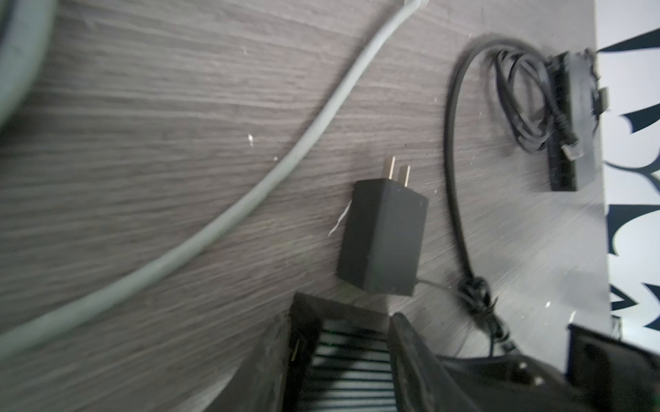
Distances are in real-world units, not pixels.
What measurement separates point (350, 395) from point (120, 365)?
0.261ft

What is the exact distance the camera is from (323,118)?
0.111m

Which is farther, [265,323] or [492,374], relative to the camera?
[492,374]

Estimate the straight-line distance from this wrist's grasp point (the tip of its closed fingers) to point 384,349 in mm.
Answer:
22

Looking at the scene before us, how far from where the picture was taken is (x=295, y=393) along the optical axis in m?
0.081

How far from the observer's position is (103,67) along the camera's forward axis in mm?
74

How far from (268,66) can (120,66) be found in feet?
0.167

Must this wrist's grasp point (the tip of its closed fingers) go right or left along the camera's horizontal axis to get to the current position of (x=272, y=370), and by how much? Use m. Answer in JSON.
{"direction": "left", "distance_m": 0.021}

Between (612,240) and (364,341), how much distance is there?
30.90 inches

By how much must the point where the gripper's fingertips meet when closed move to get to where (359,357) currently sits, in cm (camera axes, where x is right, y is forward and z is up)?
(0.9, -0.4, -0.8)

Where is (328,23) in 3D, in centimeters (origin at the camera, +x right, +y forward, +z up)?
(-0.5, 12.0, 8.4)

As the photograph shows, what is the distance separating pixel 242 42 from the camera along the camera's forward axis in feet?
0.317

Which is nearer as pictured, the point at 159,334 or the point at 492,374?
the point at 159,334

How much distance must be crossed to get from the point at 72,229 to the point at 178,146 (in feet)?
0.123

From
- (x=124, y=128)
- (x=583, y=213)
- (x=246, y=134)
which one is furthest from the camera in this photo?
(x=583, y=213)

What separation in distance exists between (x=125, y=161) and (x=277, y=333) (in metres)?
0.076

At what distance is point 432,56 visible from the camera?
168 millimetres

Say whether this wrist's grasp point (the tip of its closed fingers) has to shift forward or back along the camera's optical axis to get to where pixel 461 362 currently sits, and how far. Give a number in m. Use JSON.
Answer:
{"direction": "forward", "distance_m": 0.055}

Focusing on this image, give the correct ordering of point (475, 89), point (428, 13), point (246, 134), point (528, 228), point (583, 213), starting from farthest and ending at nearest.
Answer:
point (583, 213) → point (528, 228) → point (475, 89) → point (428, 13) → point (246, 134)

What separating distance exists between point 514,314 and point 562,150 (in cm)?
20.4

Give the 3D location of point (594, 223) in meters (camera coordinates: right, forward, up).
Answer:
(0.495, 0.443, -0.049)

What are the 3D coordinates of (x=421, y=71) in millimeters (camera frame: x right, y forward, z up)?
(58, 161, 82)

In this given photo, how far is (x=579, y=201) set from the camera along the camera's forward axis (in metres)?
0.380

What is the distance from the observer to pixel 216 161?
9.1 centimetres

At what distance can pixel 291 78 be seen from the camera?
0.356 ft

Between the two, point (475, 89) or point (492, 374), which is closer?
point (492, 374)

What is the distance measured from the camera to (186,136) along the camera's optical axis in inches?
3.37
